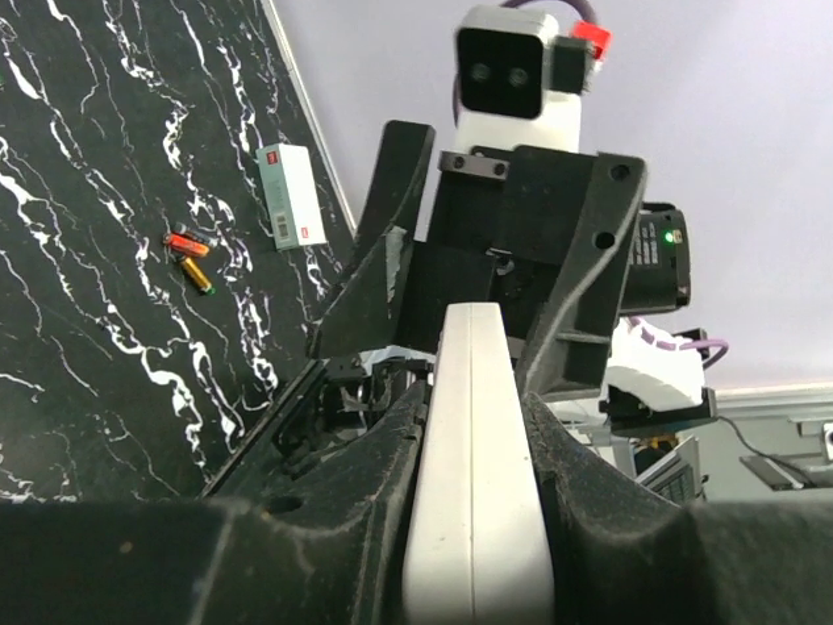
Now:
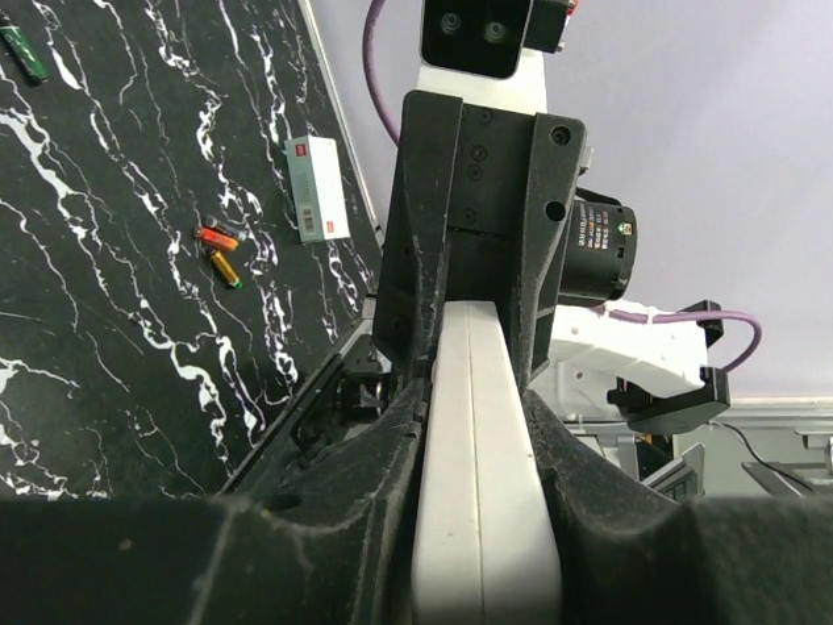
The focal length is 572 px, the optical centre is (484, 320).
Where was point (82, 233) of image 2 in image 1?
[44, 239]
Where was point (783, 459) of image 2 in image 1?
[780, 451]
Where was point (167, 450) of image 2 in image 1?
[140, 455]
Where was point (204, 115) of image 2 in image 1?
[171, 124]
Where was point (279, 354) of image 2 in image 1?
[257, 360]
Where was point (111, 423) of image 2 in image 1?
[79, 427]
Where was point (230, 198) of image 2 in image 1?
[201, 205]
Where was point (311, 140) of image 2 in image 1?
[282, 148]
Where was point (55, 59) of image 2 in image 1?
[12, 70]
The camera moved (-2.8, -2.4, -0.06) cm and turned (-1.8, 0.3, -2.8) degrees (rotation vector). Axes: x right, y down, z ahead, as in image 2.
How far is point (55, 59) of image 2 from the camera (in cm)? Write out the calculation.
Same point in image 1: (12, 70)
Lens distortion: small
Without the rotation = (12, 70) rotated by (1.8, -0.3, 2.8) degrees = (13, 24)
Parallax in x = 13 - 55 = -42 px
Pixels from centre = 13 - 484 = -471 px
Depth = (focal length · move right - pixels from centre · move ahead) / parallax = (572 · (-2.8) - (-471) · (-0.06)) / (-42) = (-1601.6 - 28.26) / (-42) = -1629.86 / (-42) = 38.8 cm
